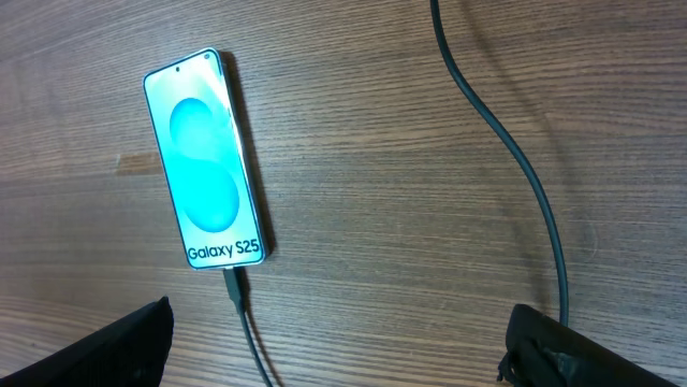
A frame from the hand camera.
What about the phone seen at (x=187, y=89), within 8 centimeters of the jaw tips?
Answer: No
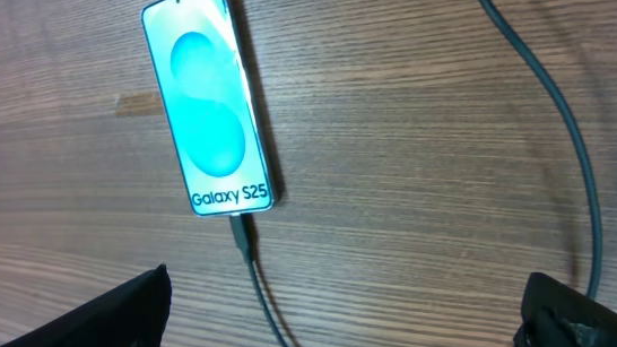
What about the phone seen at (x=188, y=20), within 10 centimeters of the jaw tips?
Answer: No
